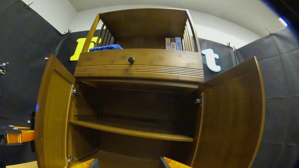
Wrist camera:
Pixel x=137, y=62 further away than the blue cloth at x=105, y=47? no
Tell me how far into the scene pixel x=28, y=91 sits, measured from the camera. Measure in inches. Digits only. 27.3
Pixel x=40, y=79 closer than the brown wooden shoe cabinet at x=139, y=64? no
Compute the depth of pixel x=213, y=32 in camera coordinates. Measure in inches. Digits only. 60.2
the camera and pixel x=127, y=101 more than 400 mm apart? yes
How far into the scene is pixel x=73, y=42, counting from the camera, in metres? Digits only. 1.125
